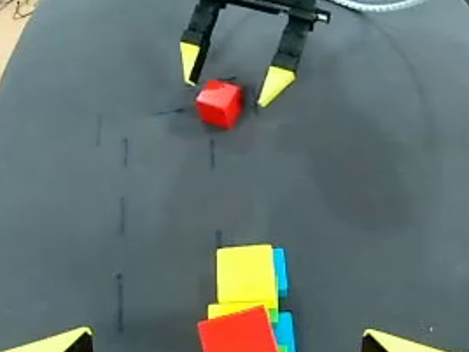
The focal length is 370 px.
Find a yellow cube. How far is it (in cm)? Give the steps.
Pixel: (245, 267)
Edge pixels: (217, 278), (275, 278)
Size in pixels = 275 - 217 = 58 px
True size ≈ 3.0 cm
Distance from the camera = focal length · true size / size in pixels = 370 · 3.0 / 58 = 19.1 cm
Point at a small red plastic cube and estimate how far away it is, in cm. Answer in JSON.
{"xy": [221, 97], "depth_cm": 32.3}
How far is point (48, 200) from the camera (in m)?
0.335
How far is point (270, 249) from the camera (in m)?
0.196
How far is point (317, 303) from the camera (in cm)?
26.4
